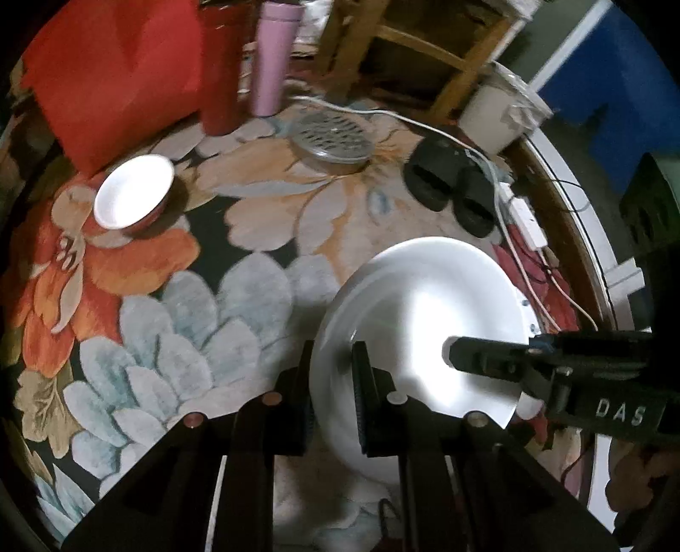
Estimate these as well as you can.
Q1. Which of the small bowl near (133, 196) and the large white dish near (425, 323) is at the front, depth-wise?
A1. The large white dish

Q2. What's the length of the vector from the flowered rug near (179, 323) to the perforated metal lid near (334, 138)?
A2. Approximately 32.8 cm

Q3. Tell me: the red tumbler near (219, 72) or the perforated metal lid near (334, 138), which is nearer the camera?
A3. The red tumbler

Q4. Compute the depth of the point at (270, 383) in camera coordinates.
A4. Approximately 24.1 cm

